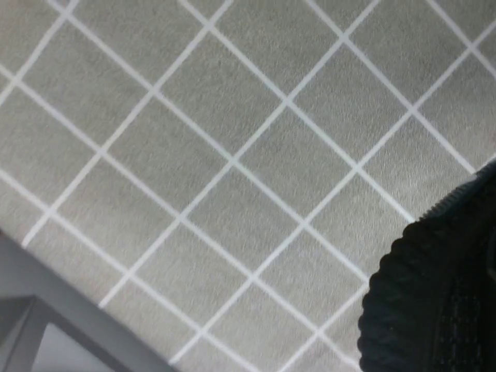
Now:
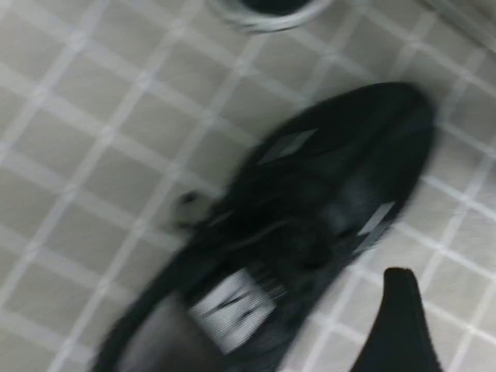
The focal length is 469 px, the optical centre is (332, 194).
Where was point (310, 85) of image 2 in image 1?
out of view
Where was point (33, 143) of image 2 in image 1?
out of view
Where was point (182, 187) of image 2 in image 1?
out of view
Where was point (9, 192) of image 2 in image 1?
out of view
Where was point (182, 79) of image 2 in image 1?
out of view
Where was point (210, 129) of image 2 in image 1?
out of view
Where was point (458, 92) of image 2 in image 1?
out of view
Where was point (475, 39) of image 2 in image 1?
out of view
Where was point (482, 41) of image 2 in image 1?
out of view
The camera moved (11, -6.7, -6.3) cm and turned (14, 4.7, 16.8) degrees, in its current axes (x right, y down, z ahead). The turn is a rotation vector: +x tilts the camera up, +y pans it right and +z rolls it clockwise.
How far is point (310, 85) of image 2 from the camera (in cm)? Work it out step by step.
In image 1: out of view, so can't triangulate
Depth by eye ≈ 32.9 cm
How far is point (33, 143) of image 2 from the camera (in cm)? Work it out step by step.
In image 1: out of view, so can't triangulate
Depth by eye ≈ 30.2 cm
